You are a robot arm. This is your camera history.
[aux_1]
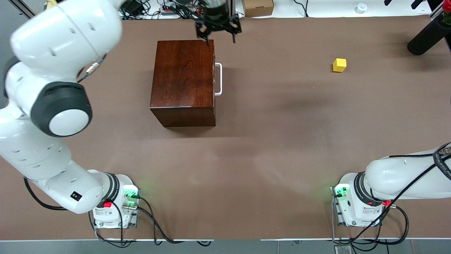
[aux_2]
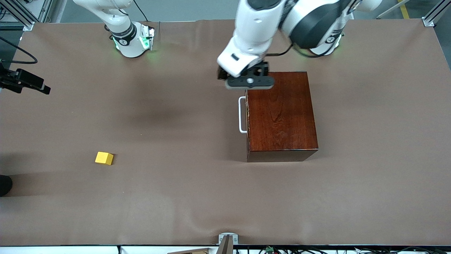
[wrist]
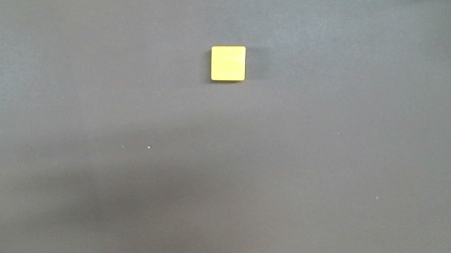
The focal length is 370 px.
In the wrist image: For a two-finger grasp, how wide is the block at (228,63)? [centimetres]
About 5.2 cm
